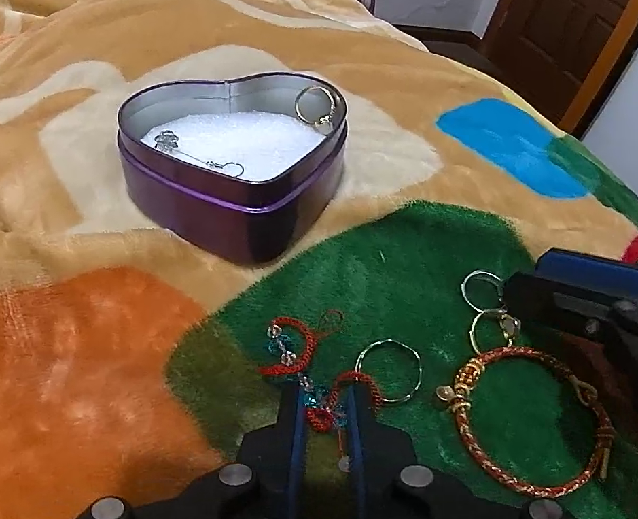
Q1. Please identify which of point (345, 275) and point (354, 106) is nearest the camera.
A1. Point (345, 275).

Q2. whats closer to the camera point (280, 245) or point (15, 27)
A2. Point (280, 245).

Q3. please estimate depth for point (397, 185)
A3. 18.8 cm.

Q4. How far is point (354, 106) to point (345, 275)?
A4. 12.5 cm.

